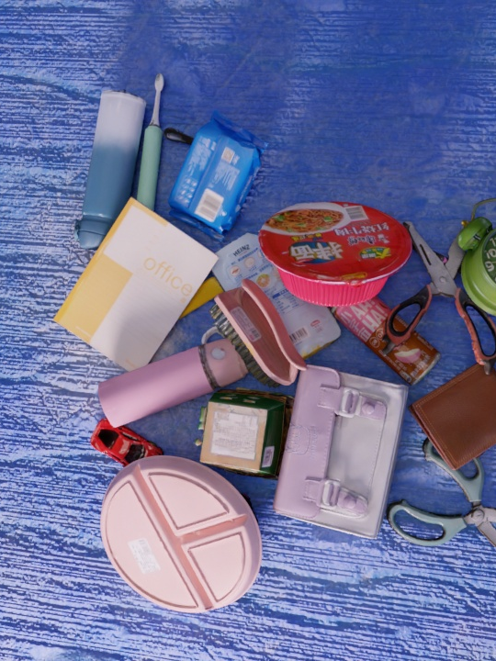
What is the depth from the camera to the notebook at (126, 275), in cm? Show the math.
Edges: (175, 226), (93, 348)
Actual size across the view ≈ 20.0 cm
Size in the image = sqrt((175 - 93)^2 + (348 - 226)^2) = 147 px
Focal length ≈ 840 px
Depth = focal length * actual size / size in the image = 840 * 20.0 / 147 = 114.3 cm
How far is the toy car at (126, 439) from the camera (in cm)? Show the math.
Edges: (100, 420), (162, 455)
Actual size across the view ≈ 9.8 cm
Size in the image = sqrt((162 - 100)^2 + (455 - 420)^2) = 71 px
Depth = focal length * actual size / size in the image = 840 * 9.8 / 71 = 115.9 cm
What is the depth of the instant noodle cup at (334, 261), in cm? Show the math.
Edges: (260, 249), (412, 249)
Actual size across the view ≈ 19.3 cm
Size in the image = 412 - 260 = 152 px
Depth = focal length * actual size / size in the image = 840 * 19.3 / 152 = 106.7 cm
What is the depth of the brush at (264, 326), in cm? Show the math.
Edges: (228, 290), (288, 385)
Actual size across the view ≈ 14.4 cm
Size in the image = sqrt((288 - 228)^2 + (385 - 290)^2) = 112 px
Depth = focal length * actual size / size in the image = 840 * 14.4 / 112 = 108.0 cm
